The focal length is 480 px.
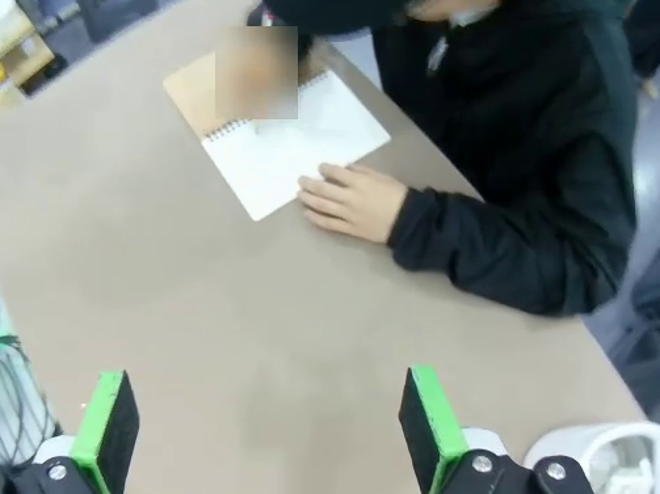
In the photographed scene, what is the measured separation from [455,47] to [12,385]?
32.45 inches

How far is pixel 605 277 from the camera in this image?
48.1cm

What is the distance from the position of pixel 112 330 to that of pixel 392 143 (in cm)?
42.5

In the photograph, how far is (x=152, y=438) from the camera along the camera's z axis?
1.603 ft

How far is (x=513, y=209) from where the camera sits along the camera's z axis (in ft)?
1.781

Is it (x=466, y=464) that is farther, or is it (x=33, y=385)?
(x=33, y=385)

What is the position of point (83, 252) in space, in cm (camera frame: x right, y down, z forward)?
(-32.1, 0.4, 56.5)

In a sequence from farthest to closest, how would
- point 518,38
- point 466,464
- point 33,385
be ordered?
point 33,385 → point 518,38 → point 466,464

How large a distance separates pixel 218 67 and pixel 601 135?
20.42 inches

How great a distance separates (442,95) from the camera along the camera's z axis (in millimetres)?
611

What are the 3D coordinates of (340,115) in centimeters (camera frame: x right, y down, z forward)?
(1.5, -17.5, 62.1)

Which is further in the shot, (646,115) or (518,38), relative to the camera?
(646,115)

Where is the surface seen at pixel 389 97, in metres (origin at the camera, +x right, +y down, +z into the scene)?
(0.082, -0.206, 0.635)

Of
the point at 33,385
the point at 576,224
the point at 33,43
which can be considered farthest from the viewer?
the point at 33,43

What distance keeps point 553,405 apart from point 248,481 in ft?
1.179

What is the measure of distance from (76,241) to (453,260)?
18.62 inches

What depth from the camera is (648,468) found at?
0.360 metres

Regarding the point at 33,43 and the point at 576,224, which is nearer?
the point at 576,224

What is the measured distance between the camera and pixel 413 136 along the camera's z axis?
61.2 cm

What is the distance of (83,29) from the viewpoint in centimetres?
191.6

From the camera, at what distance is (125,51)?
67.9 cm

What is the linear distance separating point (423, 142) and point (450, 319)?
0.233 meters

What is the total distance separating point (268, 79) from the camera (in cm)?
64.7
